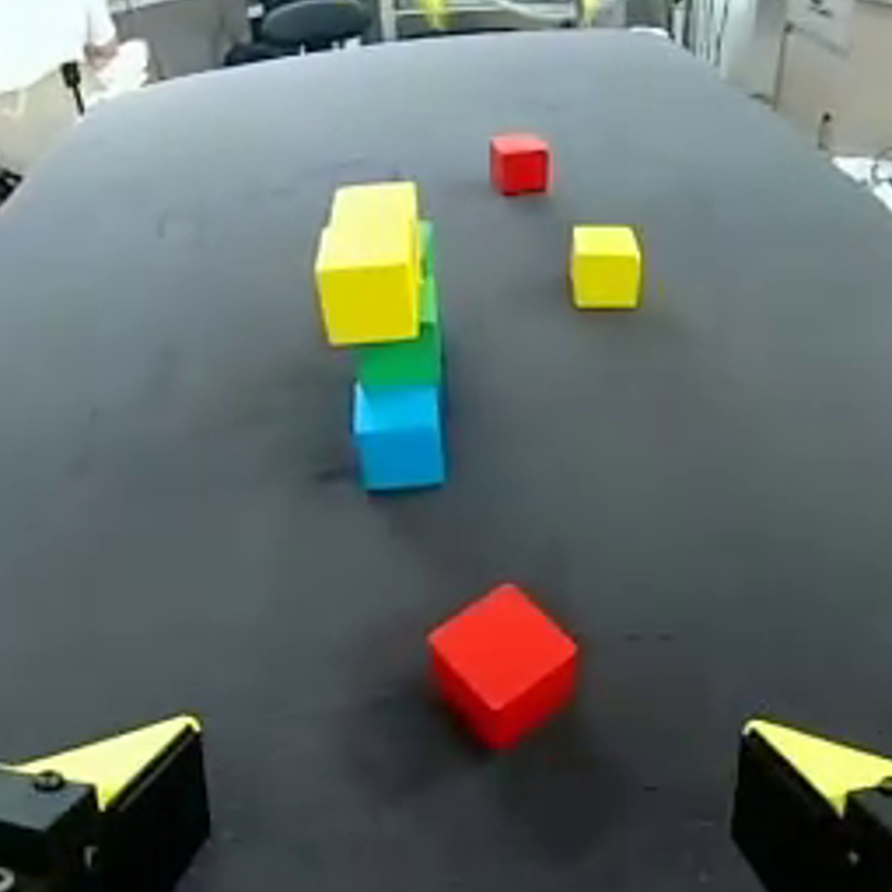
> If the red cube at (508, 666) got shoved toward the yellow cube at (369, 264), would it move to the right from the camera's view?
no
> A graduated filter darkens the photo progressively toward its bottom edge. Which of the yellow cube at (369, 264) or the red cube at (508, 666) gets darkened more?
the red cube
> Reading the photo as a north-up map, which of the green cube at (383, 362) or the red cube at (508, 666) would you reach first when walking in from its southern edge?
the red cube
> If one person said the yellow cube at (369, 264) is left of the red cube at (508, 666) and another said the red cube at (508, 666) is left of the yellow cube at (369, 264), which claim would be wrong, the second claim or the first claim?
the second claim
